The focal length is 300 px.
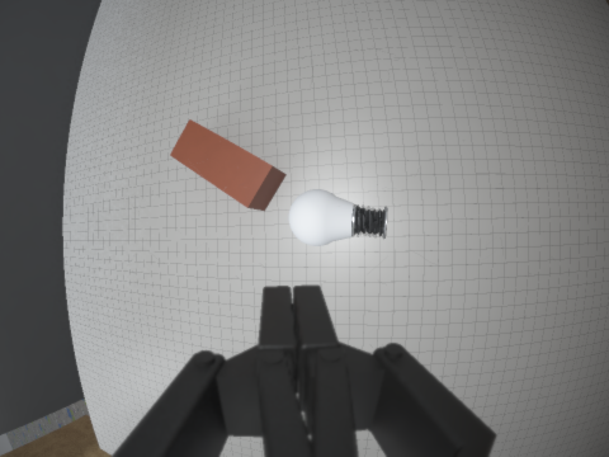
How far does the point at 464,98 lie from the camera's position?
22.6 cm

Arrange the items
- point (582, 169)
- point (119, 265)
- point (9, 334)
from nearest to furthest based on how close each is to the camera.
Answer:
point (582, 169), point (119, 265), point (9, 334)

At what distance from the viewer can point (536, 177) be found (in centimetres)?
21.0

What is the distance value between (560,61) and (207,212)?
40.8 cm

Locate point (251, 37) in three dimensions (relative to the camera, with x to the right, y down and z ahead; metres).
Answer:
(-0.053, -0.208, 0.275)

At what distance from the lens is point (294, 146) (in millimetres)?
263

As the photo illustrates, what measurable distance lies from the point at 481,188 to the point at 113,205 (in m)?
0.399

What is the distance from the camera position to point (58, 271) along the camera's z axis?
0.492 m

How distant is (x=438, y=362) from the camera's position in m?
0.229

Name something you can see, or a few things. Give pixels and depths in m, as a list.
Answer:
- bulb (333, 218): 0.214 m
- block (227, 166): 0.237 m

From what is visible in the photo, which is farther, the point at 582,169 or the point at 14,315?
the point at 14,315

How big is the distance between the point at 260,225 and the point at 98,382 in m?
0.362

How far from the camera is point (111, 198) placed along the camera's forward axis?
31.9cm

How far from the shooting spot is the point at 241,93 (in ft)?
0.907

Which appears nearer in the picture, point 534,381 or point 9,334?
point 534,381

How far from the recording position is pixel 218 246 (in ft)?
0.917

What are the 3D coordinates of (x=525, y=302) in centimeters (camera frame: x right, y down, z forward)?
(19.9, 6.5, 21.1)

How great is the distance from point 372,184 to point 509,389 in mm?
237
